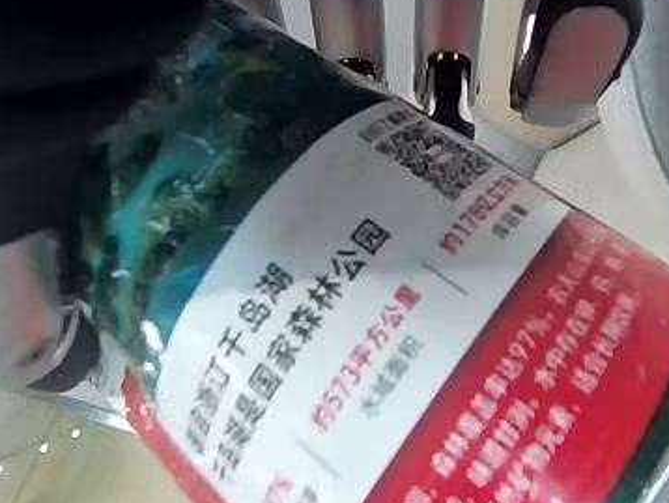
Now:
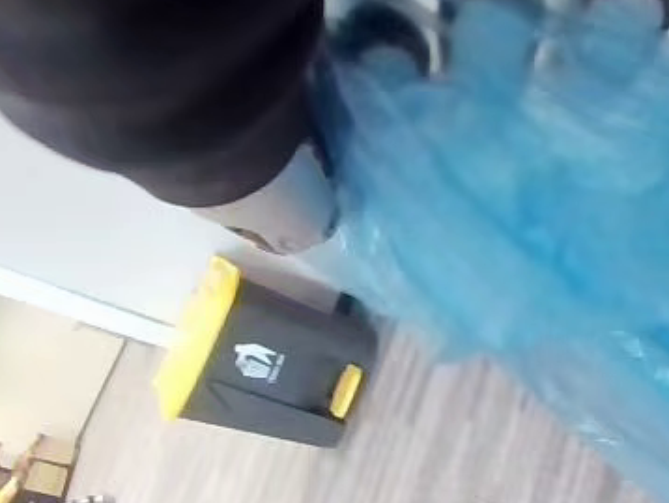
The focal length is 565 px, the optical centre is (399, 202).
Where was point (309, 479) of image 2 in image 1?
out of view
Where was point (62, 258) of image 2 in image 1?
hidden
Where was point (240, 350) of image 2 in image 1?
out of view
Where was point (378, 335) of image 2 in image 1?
hidden
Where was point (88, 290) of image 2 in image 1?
hidden
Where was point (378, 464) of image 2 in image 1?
out of view
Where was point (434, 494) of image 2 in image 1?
out of view
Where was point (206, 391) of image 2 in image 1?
out of view
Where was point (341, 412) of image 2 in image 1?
out of view
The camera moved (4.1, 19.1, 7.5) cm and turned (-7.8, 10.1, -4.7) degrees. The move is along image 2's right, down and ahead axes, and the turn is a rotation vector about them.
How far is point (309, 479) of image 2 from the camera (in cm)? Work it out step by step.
Match in image 1: out of view, so can't triangulate
Depth ≈ 143.1 cm
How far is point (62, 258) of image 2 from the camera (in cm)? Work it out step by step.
Match in image 1: hidden, so can't triangulate
Depth ≈ 141.7 cm
